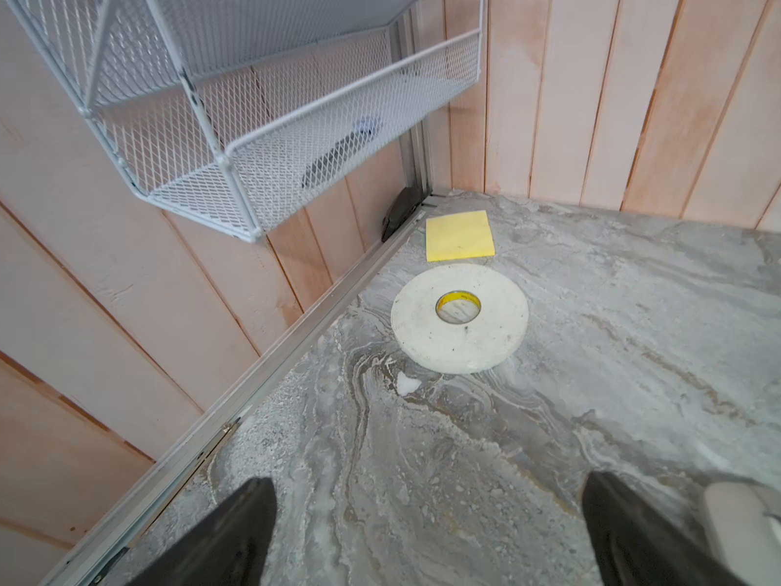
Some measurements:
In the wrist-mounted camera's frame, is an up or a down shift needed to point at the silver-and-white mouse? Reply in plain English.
Go down to aim at the silver-and-white mouse.
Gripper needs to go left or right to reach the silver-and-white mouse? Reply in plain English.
My answer: right.
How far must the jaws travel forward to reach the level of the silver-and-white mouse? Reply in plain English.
2.4 centimetres ahead.
